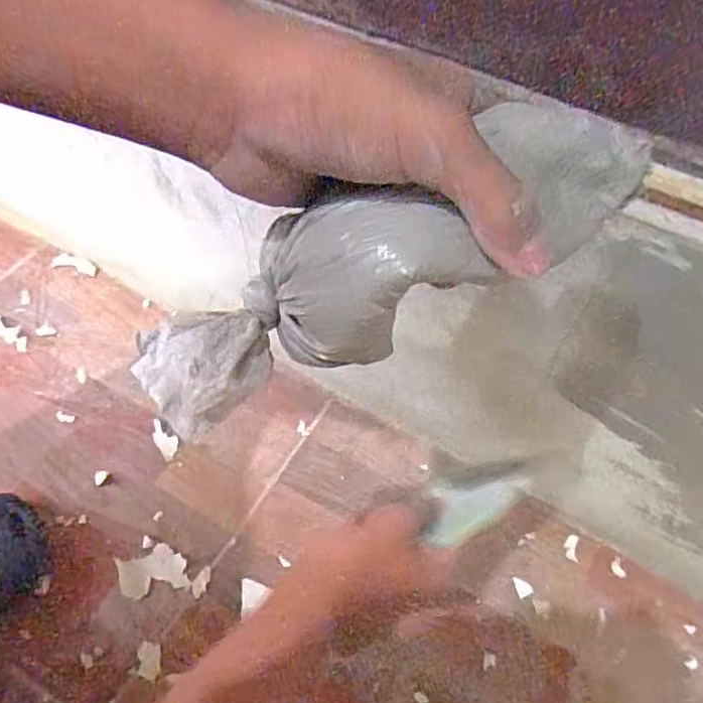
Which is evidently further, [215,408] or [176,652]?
[176,652]

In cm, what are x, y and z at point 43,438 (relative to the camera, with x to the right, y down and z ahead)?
(-29.1, 8.3, 57.0)

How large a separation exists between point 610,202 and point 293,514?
408 mm

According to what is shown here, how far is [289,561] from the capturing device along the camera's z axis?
51.7 cm

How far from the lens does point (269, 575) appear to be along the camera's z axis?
51.0 centimetres

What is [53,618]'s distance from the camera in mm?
470

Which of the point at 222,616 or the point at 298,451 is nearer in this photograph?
the point at 222,616

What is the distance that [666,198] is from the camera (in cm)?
29.1

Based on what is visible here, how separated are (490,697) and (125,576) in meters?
0.31

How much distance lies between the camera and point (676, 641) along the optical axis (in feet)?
1.62

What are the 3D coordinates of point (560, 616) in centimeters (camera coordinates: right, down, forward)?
(17.6, 22.4, 50.0)

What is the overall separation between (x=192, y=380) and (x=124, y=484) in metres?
0.38

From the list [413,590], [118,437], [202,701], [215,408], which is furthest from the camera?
[118,437]

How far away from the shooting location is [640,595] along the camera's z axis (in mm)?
515

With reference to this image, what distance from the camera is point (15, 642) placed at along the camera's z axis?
1.493ft

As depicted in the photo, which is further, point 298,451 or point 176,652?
point 298,451

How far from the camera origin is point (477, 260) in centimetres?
19.7

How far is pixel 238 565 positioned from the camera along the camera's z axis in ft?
1.68

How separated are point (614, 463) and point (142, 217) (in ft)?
1.74

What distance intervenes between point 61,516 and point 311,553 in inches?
8.62

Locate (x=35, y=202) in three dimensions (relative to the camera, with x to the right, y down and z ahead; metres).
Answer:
(-0.347, -0.163, 0.665)

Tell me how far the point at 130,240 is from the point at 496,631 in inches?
21.68

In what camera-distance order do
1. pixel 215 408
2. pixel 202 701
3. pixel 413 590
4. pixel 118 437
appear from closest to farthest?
pixel 215 408, pixel 202 701, pixel 413 590, pixel 118 437
